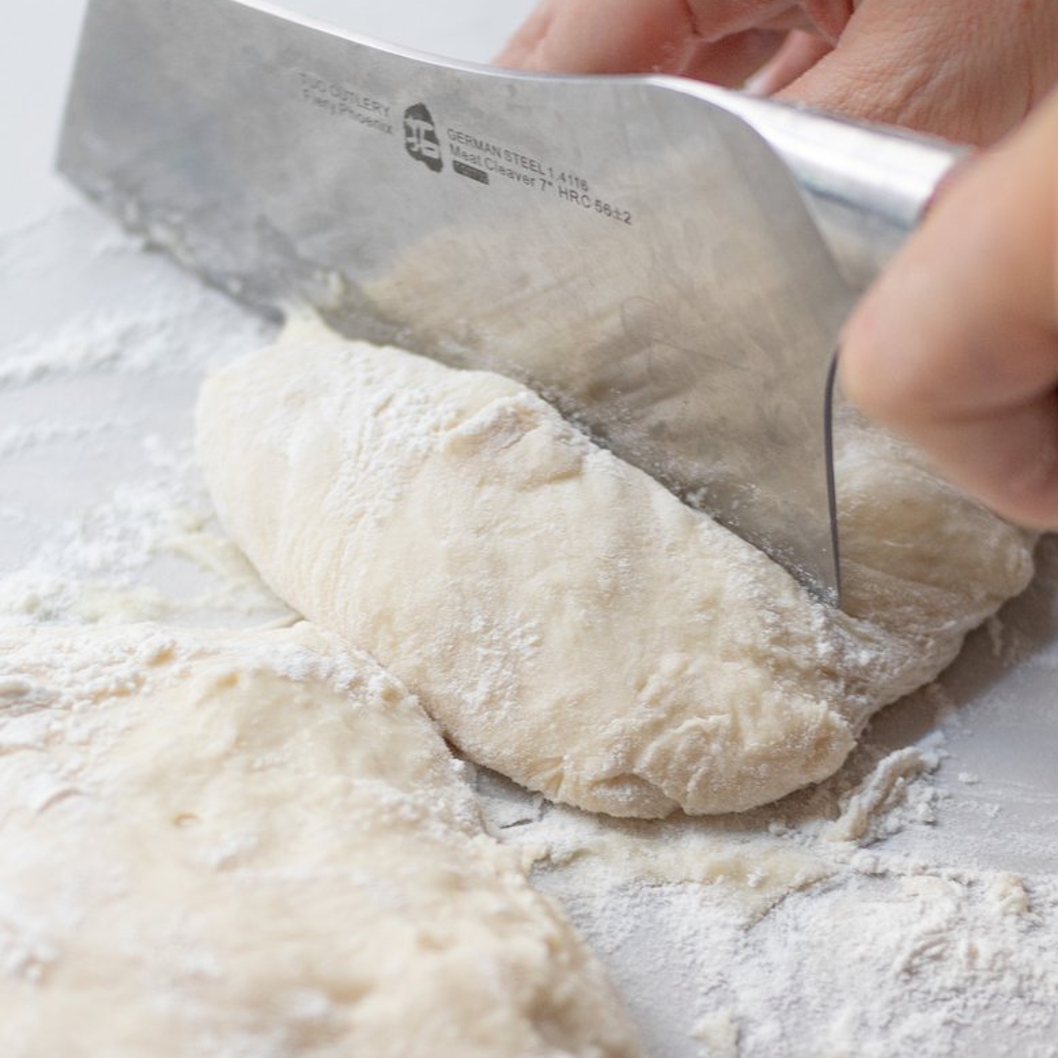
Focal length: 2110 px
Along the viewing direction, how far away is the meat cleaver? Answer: 40.7 cm
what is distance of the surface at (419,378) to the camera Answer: 42.0 cm
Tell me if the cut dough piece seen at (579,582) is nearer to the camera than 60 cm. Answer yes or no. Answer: Yes
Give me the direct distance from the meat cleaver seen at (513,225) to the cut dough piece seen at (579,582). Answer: 7.2 cm
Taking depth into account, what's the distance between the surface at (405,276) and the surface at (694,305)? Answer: 8.2 cm
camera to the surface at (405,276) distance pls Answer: 43.9 cm
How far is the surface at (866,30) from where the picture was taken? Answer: 40.4 cm
